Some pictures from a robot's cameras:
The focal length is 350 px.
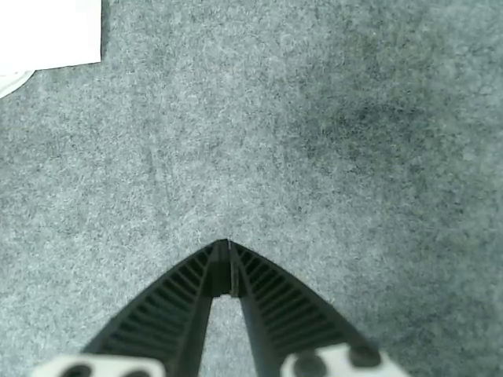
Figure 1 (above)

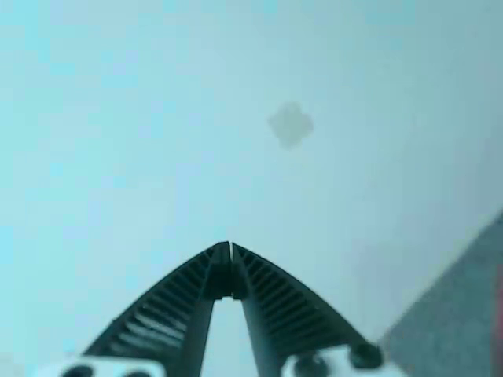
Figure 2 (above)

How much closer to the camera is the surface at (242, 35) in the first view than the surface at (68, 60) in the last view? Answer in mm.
254 mm

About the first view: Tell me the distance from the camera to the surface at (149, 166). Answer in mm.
approx. 228 mm

